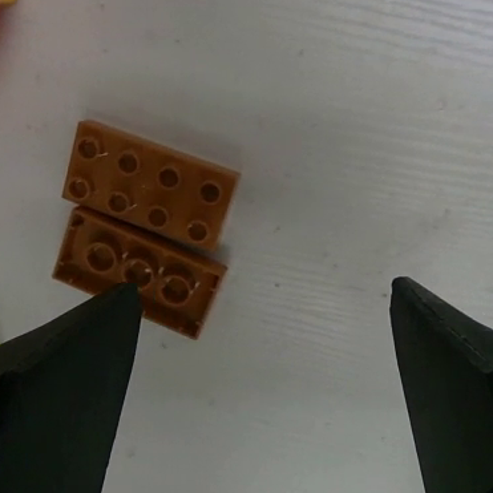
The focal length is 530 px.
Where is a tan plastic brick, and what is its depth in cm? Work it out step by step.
Location: (172, 193)
Edge pixels: (72, 158), (226, 213)
Size in pixels = sqrt((226 - 72)**2 + (213 - 158)**2) = 164 px
Physical size ~ 6.3 cm
Depth = focal length * physical size / size in pixels = 530 * 6.3 / 164 = 20.4 cm
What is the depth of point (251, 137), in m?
0.200
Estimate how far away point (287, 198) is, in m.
0.205
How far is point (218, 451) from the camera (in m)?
0.240
